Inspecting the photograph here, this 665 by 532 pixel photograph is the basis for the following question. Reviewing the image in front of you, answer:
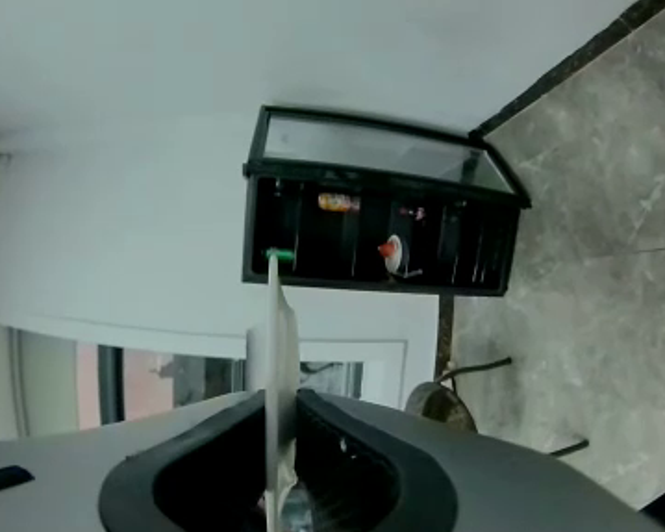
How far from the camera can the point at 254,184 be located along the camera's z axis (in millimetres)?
770

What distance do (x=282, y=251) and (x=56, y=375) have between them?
1469 millimetres

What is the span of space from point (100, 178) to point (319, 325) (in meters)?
1.205

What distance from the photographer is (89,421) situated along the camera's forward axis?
1.118 m

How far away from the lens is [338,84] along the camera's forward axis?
33.06 inches

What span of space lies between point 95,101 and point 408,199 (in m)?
1.299

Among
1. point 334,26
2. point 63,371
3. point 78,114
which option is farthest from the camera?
point 63,371

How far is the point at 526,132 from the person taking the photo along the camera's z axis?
2.989ft

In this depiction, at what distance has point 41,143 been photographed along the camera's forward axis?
0.869m

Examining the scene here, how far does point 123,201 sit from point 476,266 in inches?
58.67

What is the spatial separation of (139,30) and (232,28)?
0.268 metres

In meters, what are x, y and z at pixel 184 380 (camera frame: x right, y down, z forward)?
(-0.761, 0.622, 1.299)

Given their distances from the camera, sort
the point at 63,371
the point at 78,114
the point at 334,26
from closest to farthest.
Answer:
1. the point at 334,26
2. the point at 78,114
3. the point at 63,371

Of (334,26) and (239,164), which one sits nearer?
(334,26)

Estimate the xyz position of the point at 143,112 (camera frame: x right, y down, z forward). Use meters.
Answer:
(-0.738, -0.620, 0.871)

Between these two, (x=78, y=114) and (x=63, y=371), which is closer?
(x=78, y=114)

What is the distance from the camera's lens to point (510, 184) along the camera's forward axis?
96.3 cm

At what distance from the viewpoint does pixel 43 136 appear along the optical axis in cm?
85.1

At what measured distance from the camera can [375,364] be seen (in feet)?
4.465

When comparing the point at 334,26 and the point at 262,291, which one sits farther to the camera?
the point at 262,291

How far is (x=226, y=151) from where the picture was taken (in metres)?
1.093

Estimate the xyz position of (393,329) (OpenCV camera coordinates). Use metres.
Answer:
(0.281, 0.286, 1.282)

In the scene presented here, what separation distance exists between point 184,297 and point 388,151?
3.216 feet
